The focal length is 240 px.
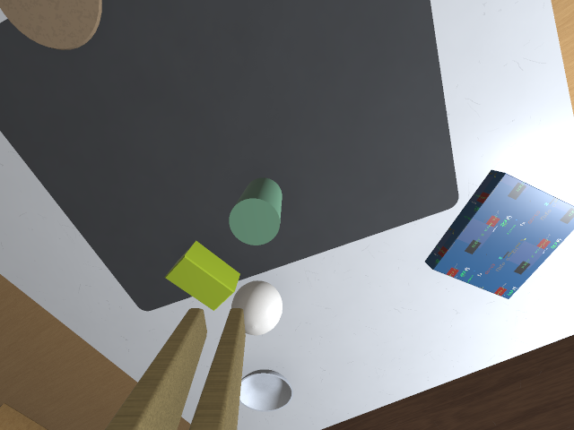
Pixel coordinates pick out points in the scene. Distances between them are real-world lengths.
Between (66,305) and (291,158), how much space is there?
0.42 m

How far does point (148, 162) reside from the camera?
293 mm

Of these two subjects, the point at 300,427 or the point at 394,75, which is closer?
the point at 394,75

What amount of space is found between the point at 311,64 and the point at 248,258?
25.3cm

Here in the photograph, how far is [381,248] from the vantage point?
335mm

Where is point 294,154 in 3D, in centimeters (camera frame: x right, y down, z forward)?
(0.9, -7.4, 28.9)

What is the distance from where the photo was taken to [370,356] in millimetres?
411

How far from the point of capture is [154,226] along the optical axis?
32.3cm

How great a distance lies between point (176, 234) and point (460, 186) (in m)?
0.38

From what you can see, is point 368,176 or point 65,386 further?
point 65,386

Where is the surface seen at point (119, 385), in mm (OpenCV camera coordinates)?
(-1056, 1079, 1499)

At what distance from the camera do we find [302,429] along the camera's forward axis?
48.5 cm

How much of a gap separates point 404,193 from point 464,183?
0.07 metres

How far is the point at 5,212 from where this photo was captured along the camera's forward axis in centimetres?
31.7

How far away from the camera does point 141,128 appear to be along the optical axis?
279mm

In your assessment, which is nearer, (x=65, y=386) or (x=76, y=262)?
(x=76, y=262)

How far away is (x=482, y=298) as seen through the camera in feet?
1.20

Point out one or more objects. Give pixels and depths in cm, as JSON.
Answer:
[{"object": "cylinder", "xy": [257, 212], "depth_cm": 22.0}, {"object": "block", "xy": [204, 276], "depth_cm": 30.2}, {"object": "bowl", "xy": [265, 391], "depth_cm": 43.8}, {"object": "ball", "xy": [258, 306], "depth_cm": 29.6}, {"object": "box", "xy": [502, 235], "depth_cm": 30.3}]
